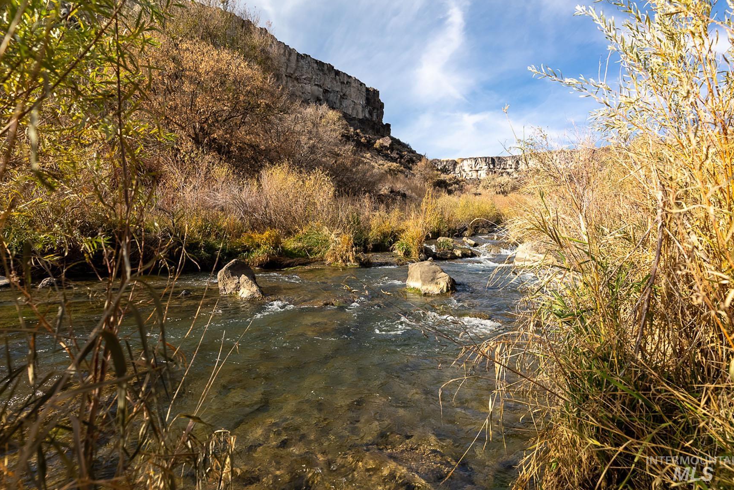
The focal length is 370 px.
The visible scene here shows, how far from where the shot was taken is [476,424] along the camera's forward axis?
111 inches

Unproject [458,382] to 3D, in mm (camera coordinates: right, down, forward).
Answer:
(850, 1285, 3509)

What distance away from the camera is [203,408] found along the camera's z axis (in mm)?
2944

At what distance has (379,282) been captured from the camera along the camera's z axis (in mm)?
7684

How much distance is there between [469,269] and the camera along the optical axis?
29.9ft

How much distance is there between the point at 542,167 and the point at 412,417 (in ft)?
6.99

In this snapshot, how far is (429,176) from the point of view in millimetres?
31604

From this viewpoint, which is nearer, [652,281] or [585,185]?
[652,281]

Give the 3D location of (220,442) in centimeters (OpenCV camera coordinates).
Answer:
(-59, 79, 149)

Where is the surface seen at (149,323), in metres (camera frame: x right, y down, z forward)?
(-2.29, 0.82, 3.89)

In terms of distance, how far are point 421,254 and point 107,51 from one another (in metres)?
9.40

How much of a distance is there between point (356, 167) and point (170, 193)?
13876 mm

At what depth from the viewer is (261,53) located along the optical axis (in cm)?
2185

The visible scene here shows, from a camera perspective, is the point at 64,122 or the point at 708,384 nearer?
the point at 708,384

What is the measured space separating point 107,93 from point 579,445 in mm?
2291

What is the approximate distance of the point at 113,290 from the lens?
1.12 meters

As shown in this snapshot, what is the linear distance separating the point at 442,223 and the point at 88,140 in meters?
13.4

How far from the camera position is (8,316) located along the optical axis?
477 cm

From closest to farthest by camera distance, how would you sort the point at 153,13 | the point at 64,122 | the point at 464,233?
the point at 153,13 < the point at 64,122 < the point at 464,233

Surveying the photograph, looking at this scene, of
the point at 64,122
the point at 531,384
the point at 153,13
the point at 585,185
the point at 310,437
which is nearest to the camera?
the point at 153,13

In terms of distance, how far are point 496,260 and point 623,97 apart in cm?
898

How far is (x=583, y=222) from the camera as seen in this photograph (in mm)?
1735

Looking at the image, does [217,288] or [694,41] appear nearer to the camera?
[694,41]
